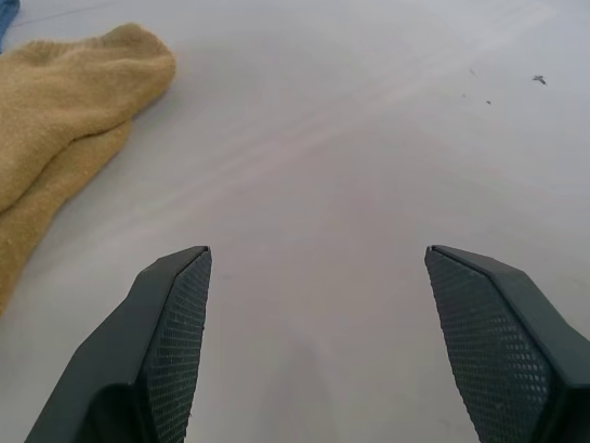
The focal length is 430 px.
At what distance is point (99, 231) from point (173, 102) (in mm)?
83

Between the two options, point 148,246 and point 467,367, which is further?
point 148,246

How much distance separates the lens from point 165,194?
178 millimetres

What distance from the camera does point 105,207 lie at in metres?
0.17

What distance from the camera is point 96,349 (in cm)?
6.2

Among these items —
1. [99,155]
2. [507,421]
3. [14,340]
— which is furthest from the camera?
[99,155]

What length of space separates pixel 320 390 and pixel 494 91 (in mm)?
188

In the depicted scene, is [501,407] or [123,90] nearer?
[501,407]

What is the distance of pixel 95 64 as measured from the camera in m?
0.21

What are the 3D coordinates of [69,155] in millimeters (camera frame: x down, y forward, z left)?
(-28, 179, 97)

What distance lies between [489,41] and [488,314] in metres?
0.24

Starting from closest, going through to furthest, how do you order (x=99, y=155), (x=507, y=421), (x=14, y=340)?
(x=507, y=421) → (x=14, y=340) → (x=99, y=155)

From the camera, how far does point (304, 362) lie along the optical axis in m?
0.14

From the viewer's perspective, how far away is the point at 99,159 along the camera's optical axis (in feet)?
0.60

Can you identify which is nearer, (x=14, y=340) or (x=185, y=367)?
(x=185, y=367)

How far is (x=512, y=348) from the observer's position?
0.224 feet

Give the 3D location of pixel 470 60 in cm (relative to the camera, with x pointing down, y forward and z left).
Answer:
(-9.4, 25.1, -10.2)

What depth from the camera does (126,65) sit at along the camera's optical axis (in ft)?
0.70

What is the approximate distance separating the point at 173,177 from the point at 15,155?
6.1 centimetres

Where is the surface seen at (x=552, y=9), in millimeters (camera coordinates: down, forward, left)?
(-143, 292, -174)

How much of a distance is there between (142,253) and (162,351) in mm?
101

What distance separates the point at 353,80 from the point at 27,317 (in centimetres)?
19.0

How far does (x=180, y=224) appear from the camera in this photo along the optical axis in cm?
16.9
